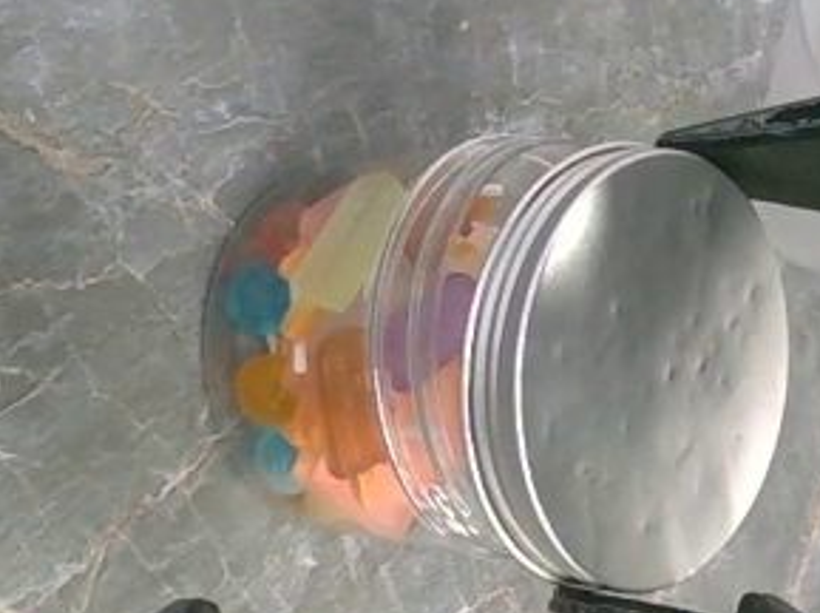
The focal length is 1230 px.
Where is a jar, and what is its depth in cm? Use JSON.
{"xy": [500, 327], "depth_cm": 20.2}
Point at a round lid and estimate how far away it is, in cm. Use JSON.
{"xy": [625, 393], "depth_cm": 21.8}
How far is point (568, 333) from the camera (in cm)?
20.7
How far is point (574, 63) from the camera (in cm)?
34.0
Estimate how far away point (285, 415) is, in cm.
23.8
